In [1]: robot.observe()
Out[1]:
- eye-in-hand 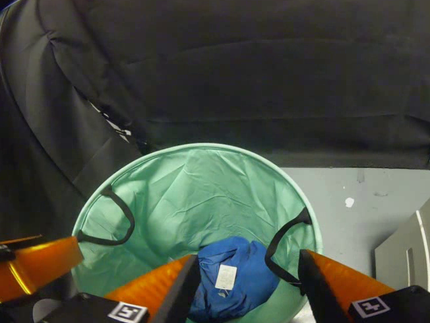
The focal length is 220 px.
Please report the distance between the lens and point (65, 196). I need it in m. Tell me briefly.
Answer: About 0.880 m.
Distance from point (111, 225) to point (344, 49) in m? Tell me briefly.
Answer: Estimated: 0.860 m.
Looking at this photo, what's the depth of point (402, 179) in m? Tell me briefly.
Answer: About 0.789 m from the camera.
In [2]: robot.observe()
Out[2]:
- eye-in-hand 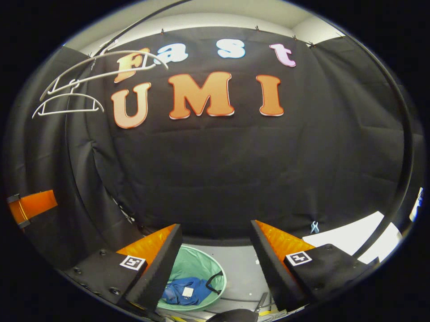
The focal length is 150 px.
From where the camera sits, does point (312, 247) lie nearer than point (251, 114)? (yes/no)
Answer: Yes.
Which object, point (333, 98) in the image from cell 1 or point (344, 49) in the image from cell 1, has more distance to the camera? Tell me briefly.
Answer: The more distant is point (333, 98) in the image from cell 1.
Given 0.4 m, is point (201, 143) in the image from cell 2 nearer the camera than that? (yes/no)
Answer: No.
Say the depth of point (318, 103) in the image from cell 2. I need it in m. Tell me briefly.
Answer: Its depth is about 0.762 m.
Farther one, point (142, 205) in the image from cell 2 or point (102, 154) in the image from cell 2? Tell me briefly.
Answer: Point (142, 205) in the image from cell 2 is farther.
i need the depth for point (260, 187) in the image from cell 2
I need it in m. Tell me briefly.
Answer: It's 0.894 m away.
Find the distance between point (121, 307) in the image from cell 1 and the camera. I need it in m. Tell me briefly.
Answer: Somewhere near 0.068 m.
